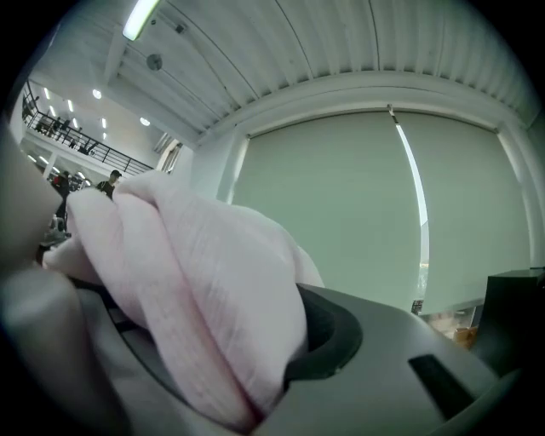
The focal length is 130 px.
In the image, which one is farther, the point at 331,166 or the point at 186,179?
the point at 186,179

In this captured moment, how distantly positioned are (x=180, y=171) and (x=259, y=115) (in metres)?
2.041

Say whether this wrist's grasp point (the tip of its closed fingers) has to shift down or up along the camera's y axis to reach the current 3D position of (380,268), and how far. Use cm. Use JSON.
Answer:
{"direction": "down", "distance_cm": 28.1}

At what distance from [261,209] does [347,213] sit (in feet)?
2.480

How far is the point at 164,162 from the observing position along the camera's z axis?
4971 mm

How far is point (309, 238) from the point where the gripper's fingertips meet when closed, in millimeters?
904

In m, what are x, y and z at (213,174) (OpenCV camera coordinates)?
(-0.767, -0.555, 1.483)

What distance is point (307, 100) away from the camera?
3.636ft

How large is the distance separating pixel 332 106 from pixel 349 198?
1084 millimetres

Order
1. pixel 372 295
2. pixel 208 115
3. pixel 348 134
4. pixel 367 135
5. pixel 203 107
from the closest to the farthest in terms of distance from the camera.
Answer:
pixel 372 295, pixel 367 135, pixel 348 134, pixel 203 107, pixel 208 115

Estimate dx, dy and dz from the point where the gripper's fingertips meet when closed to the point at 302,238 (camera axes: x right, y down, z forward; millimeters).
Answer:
(229, 109, 879)

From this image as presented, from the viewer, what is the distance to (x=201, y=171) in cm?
169.5

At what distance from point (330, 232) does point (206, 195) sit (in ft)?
4.553

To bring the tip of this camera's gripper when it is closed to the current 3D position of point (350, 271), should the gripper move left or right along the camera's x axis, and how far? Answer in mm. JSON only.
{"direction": "right", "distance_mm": 525}

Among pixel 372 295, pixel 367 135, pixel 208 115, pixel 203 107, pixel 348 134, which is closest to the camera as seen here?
pixel 372 295

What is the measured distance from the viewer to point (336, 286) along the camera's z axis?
779mm

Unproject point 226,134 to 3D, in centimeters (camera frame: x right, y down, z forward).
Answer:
(-71.4, -126.9, 167.3)

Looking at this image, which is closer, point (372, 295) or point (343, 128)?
point (372, 295)

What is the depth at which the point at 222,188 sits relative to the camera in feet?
4.521

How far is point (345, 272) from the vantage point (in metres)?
0.779

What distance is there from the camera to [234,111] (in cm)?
157.9

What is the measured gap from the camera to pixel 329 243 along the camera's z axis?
0.884 m

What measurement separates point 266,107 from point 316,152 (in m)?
0.939

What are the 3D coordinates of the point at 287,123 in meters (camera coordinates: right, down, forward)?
(0.161, -1.179, 1.376)

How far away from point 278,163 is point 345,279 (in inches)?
48.18

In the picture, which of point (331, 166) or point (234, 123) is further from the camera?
point (234, 123)

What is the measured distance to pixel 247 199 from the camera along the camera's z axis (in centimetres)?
137.0
